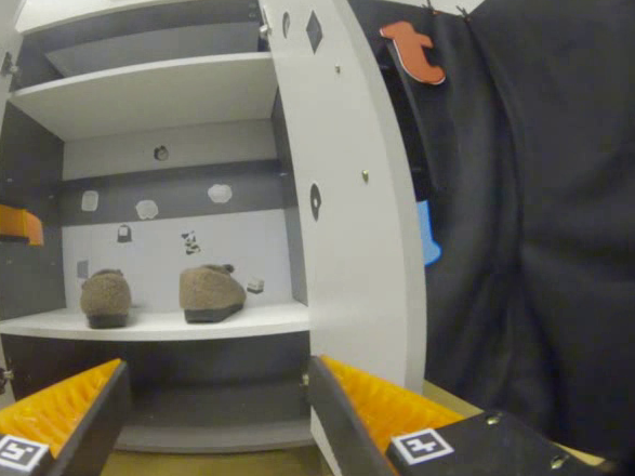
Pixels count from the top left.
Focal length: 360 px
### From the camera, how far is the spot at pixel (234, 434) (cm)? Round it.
About 46 cm from the camera.

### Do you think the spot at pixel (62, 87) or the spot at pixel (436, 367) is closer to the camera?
The spot at pixel (62, 87).

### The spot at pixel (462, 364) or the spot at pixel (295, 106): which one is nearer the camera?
Going with the spot at pixel (295, 106).

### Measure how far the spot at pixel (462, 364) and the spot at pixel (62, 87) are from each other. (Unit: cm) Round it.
That's roughly 124 cm.

